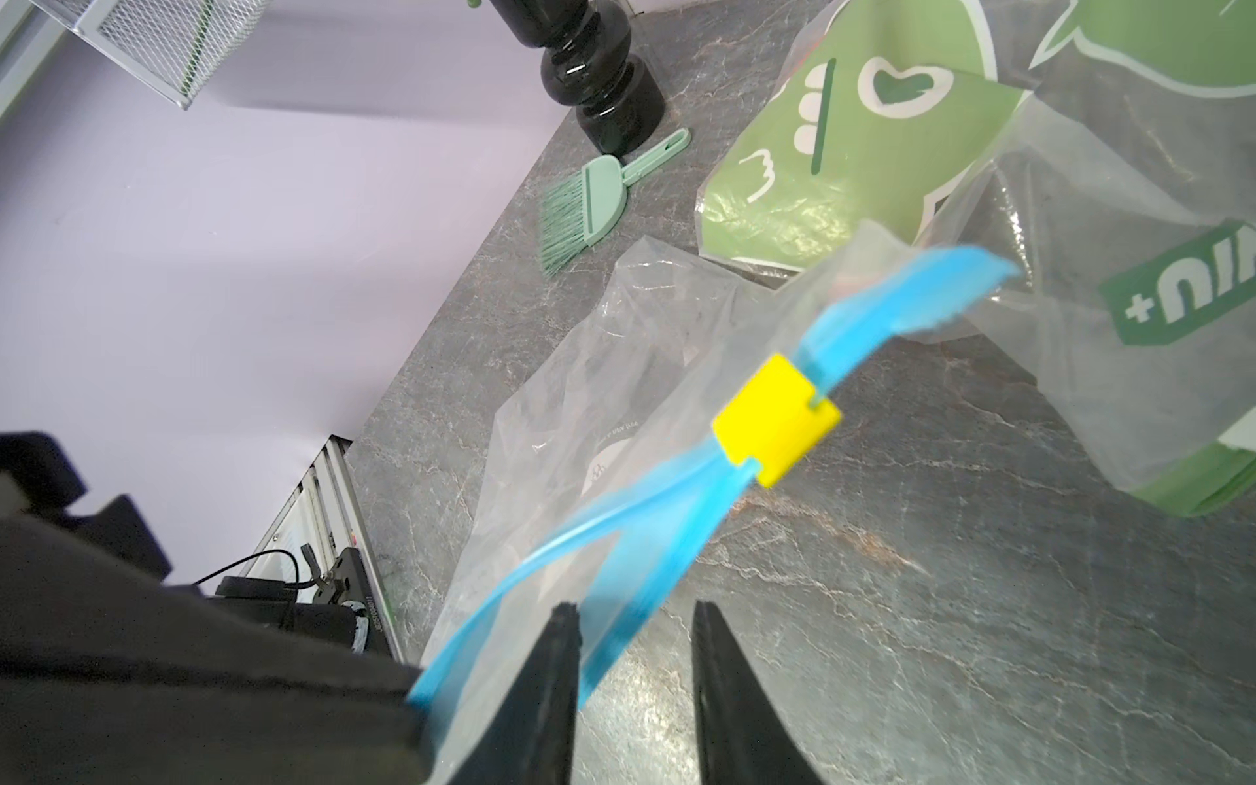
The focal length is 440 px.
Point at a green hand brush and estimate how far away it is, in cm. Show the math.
Location: (582, 205)
Opposite edges: (541, 240), (687, 129)
Size in pixels = sqrt((687 - 541)^2 + (240 - 129)^2) = 183 px
Real size ≈ 19.3 cm
Depth = focal length * real size / size in pixels = 440 * 19.3 / 183 = 46.4 cm
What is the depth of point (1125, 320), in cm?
13.6
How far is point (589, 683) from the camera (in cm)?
8.4
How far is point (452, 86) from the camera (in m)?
0.558
